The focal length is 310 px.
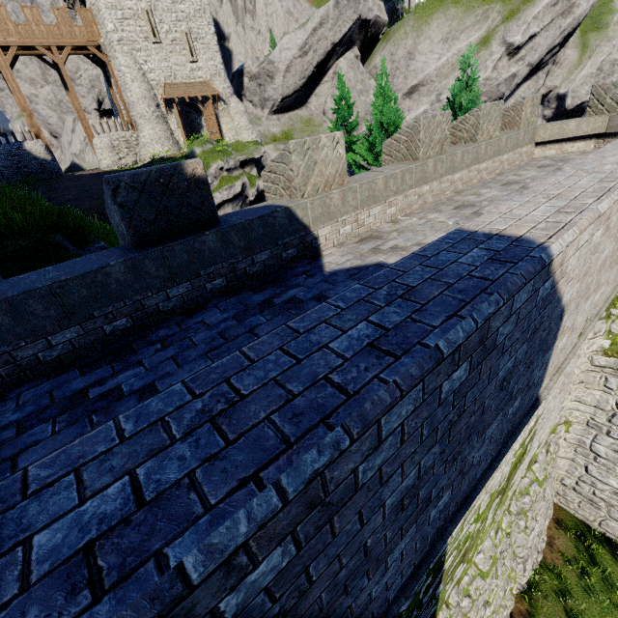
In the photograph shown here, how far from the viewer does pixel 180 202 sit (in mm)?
4582

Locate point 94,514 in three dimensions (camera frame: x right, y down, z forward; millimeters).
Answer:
(-830, 792, 1193)

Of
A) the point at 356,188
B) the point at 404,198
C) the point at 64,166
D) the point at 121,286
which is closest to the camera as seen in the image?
the point at 121,286

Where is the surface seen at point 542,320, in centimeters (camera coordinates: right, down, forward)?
(228, 11, 303)

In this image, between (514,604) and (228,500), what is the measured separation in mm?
17222

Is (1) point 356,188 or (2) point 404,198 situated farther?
(2) point 404,198

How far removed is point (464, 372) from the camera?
2062 millimetres

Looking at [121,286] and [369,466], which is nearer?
[369,466]

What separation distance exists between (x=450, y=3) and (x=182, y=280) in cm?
5204

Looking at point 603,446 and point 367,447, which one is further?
point 603,446

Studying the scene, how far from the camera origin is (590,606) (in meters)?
11.5

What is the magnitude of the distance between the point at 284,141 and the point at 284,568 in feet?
147

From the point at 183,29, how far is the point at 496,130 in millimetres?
33090

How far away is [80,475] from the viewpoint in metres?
1.35

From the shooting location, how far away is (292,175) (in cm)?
574

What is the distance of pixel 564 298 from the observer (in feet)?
11.1

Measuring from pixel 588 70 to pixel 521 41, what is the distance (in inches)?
595

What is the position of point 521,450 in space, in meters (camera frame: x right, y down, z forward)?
(5.88, 3.91, 8.54)

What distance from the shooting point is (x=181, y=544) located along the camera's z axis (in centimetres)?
106

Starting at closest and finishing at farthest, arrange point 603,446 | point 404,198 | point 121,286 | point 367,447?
point 367,447 < point 121,286 < point 404,198 < point 603,446

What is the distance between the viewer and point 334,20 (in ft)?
118

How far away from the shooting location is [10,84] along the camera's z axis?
25.4 m

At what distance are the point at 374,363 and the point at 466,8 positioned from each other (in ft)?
173
